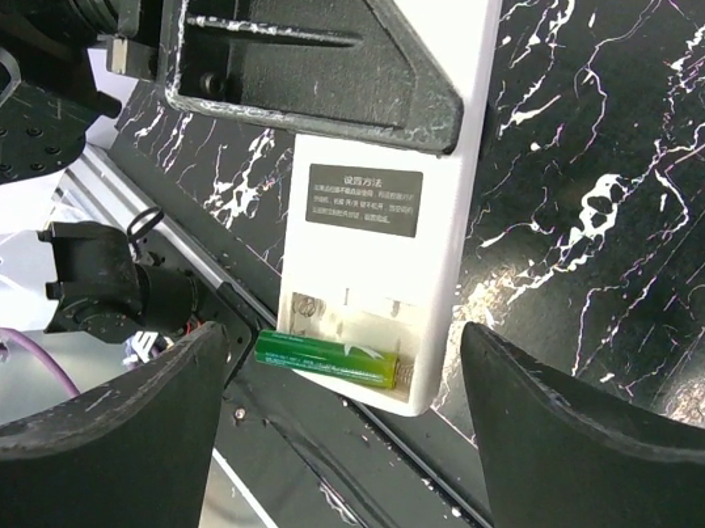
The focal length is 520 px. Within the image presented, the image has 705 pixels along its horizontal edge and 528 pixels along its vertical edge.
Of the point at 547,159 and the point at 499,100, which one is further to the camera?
the point at 499,100

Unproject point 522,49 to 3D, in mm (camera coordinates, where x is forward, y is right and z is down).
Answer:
(382, 126, -160)

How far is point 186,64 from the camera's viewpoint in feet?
0.463

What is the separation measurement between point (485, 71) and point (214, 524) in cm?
45.9

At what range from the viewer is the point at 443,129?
11.8 cm

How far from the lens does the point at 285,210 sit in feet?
1.554

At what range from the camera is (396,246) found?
0.450ft

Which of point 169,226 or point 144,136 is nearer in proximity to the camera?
point 169,226

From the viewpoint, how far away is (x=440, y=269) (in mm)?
132

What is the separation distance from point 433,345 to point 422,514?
274 mm

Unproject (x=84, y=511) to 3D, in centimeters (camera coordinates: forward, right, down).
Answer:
(6.8, -3.6, 3.3)

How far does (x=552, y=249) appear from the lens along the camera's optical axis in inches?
13.67

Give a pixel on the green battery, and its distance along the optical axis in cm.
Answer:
[328,355], 14.6 cm

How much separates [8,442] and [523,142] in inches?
14.33

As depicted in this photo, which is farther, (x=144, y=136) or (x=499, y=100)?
(x=144, y=136)

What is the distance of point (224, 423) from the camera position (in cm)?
46.2

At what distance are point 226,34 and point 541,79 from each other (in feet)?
0.965

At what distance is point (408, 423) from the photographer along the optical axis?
0.387 m
